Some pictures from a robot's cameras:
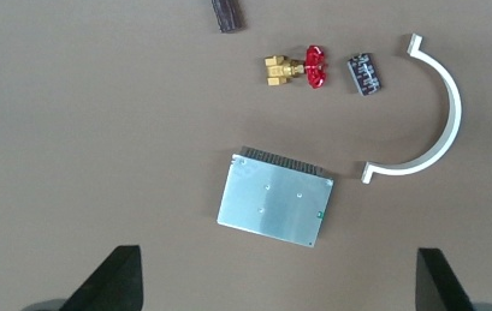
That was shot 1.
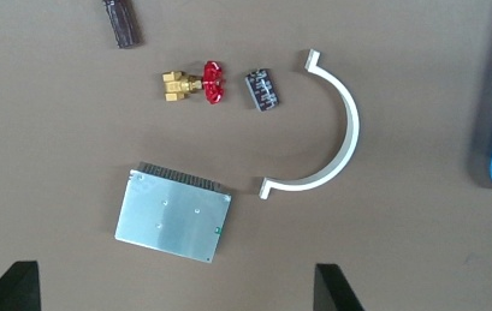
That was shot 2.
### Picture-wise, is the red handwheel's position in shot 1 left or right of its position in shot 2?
Right.

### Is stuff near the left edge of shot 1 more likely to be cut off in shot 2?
Yes.

